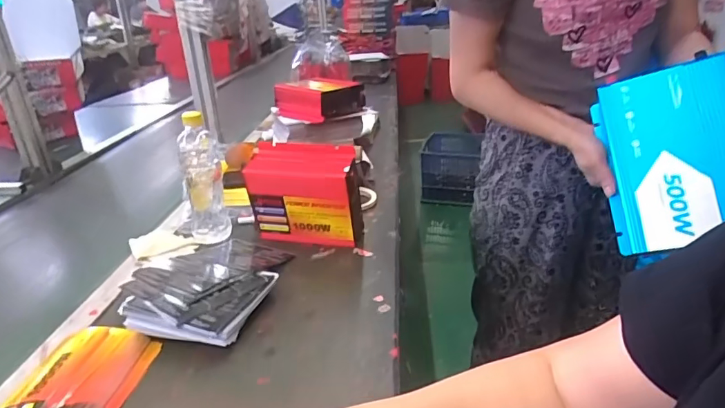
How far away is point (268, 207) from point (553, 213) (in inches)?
18.28

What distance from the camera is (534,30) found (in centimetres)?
70.8

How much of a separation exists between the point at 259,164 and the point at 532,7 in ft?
1.516

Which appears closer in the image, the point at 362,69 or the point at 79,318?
the point at 79,318

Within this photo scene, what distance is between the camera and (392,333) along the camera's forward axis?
0.586 meters

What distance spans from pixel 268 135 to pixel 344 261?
0.596 m

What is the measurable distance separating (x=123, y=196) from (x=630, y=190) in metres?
1.181

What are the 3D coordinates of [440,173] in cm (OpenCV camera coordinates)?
(40.2, -15.4, 245.2)

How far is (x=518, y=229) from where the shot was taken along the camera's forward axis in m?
0.823

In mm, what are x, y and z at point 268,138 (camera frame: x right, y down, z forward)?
(-236, -165, 1205)

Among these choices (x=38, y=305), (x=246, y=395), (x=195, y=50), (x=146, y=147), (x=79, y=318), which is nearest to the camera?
(x=246, y=395)

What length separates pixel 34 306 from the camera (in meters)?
0.830

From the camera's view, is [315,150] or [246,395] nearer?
[246,395]

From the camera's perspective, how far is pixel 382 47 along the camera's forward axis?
98.38 inches

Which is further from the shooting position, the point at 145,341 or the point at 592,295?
the point at 592,295

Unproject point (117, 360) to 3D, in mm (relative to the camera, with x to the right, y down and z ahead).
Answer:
(-269, 172, 526)

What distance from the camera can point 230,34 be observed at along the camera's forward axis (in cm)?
97.5

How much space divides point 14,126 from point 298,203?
73.1cm

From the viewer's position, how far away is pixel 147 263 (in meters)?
0.737

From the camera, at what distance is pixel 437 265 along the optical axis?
6.390 ft

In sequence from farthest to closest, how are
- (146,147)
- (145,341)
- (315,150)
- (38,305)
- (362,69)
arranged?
(362,69)
(146,147)
(38,305)
(315,150)
(145,341)

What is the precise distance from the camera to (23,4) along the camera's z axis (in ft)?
4.359

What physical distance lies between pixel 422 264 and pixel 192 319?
1.468 m
